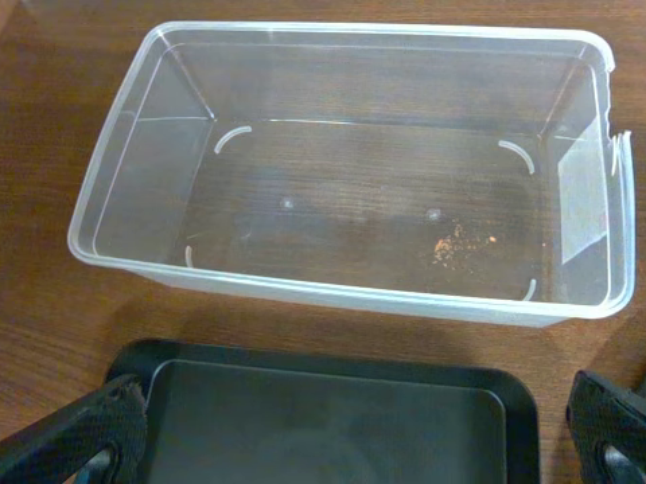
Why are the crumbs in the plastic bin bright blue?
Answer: They aren't blue; they're orange-brown.
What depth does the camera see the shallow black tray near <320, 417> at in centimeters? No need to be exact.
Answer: 30 cm.
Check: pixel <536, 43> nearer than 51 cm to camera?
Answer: Yes.
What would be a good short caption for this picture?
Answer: Two containers on a wooden table
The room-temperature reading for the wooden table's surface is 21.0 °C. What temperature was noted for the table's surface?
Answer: 21.0 °C
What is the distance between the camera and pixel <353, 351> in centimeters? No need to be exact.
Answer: 31 cm.
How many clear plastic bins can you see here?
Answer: One
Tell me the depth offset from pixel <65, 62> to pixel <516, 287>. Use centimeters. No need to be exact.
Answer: -17 cm.
